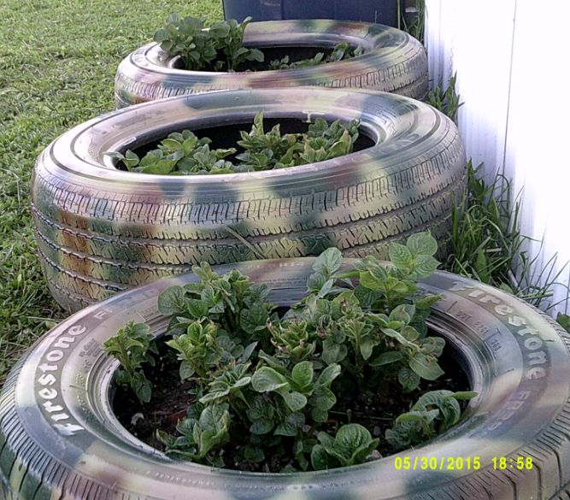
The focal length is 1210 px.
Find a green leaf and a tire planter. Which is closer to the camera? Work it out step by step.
Green leaf: pixel (351, 438), depth ≈ 131.2 cm
Tire planter: pixel (237, 208), depth ≈ 174.2 cm
Depths: 131.2 < 174.2
Answer: green leaf
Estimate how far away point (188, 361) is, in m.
1.44
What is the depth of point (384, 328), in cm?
142.1
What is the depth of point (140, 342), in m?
1.49
